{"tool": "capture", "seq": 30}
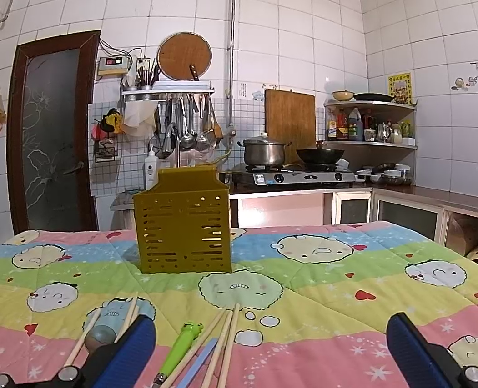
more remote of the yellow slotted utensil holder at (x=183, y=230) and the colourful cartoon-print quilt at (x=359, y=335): the yellow slotted utensil holder
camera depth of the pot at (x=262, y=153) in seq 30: 158.9 cm
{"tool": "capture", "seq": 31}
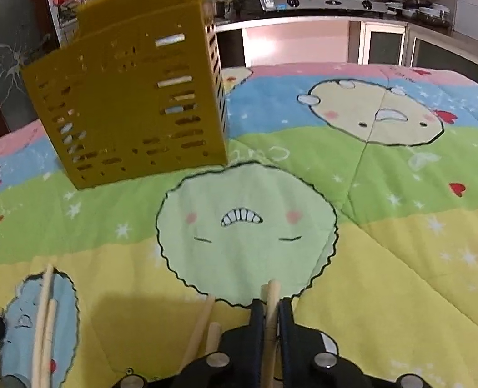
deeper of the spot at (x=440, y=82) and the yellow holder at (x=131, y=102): the spot at (x=440, y=82)
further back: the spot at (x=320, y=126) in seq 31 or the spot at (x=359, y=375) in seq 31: the spot at (x=320, y=126) in seq 31
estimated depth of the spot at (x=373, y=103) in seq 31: 26.3 cm
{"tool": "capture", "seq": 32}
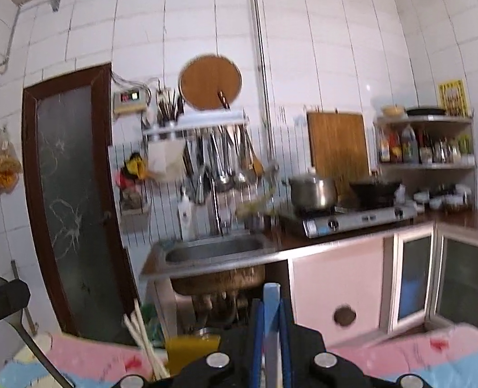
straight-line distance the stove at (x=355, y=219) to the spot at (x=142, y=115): 128.2 cm
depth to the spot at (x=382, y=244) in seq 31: 14.4 cm
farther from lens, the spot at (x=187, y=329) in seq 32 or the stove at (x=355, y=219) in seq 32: the spot at (x=187, y=329) in seq 32
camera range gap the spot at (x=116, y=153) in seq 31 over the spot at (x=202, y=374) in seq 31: 15.3 cm
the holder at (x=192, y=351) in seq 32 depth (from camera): 27.8 cm
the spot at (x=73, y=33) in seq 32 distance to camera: 139.4 cm
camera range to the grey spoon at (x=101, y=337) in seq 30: 23.7 cm
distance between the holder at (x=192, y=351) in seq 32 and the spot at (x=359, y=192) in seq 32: 141.5 cm
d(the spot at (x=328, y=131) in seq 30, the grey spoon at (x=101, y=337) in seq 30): 219.9 cm
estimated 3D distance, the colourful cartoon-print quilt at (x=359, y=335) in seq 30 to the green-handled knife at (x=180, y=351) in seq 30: 17.8 cm
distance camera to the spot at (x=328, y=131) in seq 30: 215.1 cm
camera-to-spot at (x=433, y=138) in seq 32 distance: 161.9 cm
